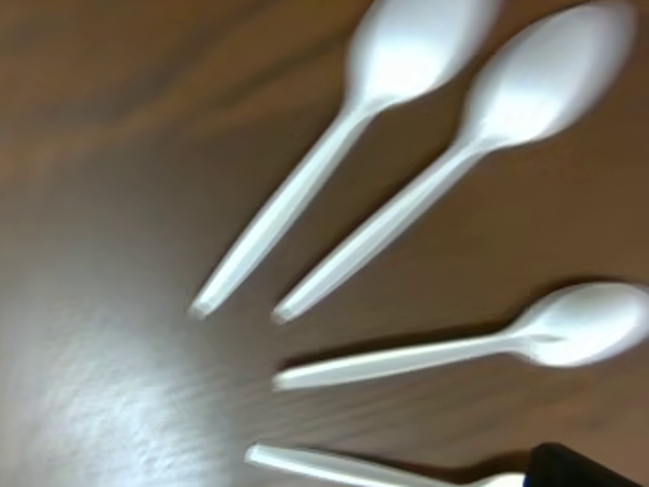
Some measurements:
Is pixel [623, 40] located more distant from the camera compared to pixel [180, 36]?
Answer:
yes
Straight-line distance, pixel [180, 36] to pixel [593, 429] (m)?
Answer:
0.25m
Which one is less deep in the scene, pixel [12, 316] or pixel [551, 197]?
Answer:
pixel [12, 316]
Pixel [236, 16] is how far from the camera (m)?
Answer:
0.22m
What's the depth to pixel [593, 429] (m)?
Answer:
0.31m
From the camera, how far is pixel [395, 114] (m)?
Answer:
0.24m
